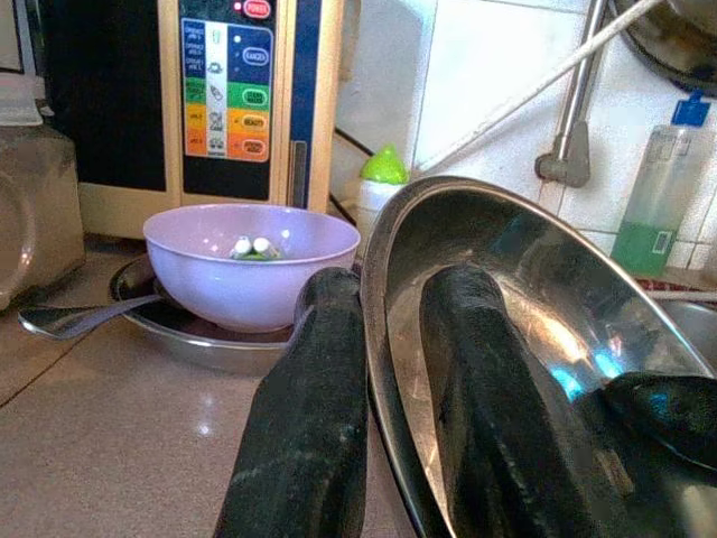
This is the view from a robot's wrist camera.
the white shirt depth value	Not visible
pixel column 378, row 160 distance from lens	0.444 m
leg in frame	NO
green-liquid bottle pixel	column 660, row 202
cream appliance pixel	column 303, row 101
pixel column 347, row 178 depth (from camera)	0.538 m
